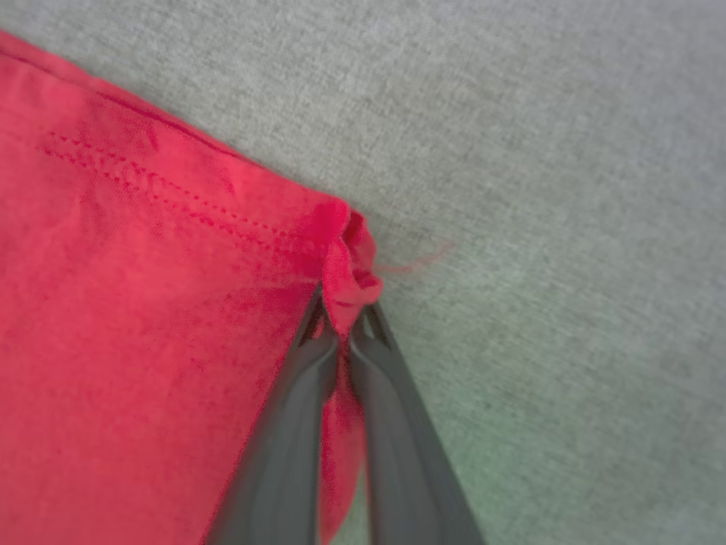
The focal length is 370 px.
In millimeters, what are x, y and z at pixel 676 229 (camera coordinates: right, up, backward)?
(95, 13, -114)

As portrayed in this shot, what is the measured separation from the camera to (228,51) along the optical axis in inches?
3.47

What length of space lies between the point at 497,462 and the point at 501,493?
0.011 m

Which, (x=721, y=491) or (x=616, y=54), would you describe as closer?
(x=616, y=54)

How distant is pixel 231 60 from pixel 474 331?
3.77 inches

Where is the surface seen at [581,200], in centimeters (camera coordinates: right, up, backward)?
(6.2, 2.1, -10.7)

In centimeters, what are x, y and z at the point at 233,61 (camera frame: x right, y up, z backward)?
(-3.2, 5.3, -8.9)

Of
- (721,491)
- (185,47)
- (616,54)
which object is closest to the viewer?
(185,47)

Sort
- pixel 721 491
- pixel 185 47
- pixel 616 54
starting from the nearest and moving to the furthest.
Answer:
pixel 185 47 < pixel 616 54 < pixel 721 491

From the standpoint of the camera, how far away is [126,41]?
0.281ft

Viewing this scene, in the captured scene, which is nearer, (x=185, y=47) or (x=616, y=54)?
(x=185, y=47)

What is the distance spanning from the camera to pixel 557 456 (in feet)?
0.380

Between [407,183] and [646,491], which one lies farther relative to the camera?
[646,491]

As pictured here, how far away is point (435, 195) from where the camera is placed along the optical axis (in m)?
0.100

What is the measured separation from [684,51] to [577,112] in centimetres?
4.5

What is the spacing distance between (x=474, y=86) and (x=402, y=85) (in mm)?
20

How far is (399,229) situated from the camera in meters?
0.099

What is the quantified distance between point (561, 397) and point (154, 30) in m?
0.150

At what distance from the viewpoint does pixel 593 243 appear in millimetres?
109

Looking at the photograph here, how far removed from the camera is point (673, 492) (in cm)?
12.7

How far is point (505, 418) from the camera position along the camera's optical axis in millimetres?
111

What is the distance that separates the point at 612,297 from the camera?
0.112m

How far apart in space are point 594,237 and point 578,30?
59mm
